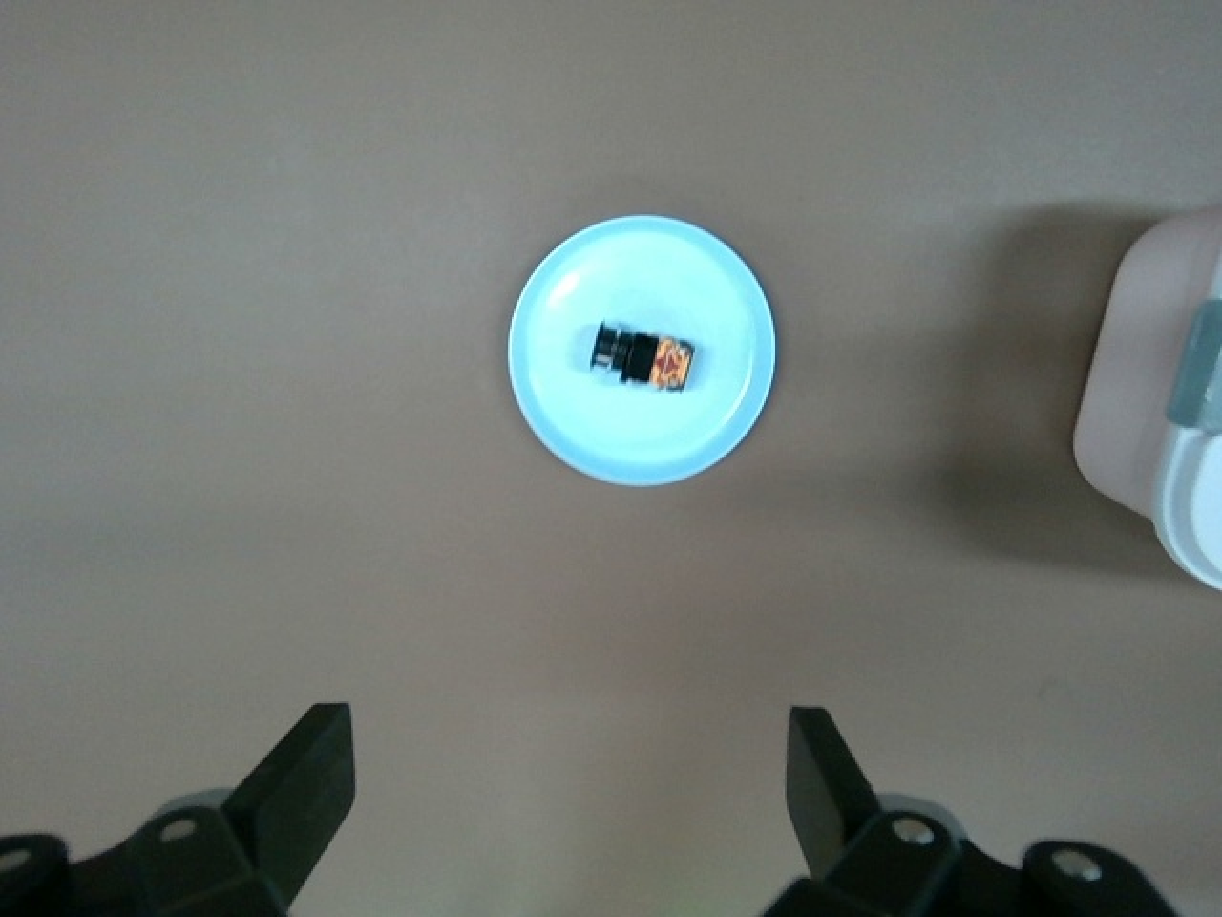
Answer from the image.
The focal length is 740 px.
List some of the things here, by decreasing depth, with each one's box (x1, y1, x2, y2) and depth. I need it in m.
- light blue plate: [508, 216, 775, 485]; 0.513 m
- small black bottle: [590, 323, 695, 392]; 0.503 m
- white plastic container: [1075, 206, 1222, 590]; 0.425 m

